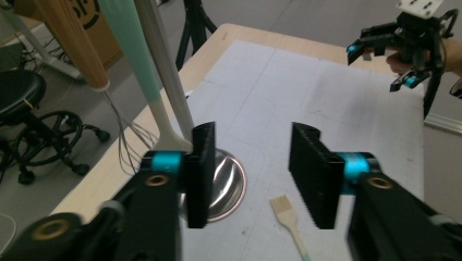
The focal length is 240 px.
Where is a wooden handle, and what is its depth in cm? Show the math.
Location: (63, 22)
Opposite edges: (64, 47), (86, 35)
Size in pixels = √((86 − 64)² + (47 − 35)²) = 25 px
Actual size ≈ 1.7 cm
Distance = focal length × actual size ÷ size in pixels = 240 × 1.7 ÷ 25 = 16.3 cm
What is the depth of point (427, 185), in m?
1.07
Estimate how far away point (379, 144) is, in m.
0.47
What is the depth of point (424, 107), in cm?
53.6
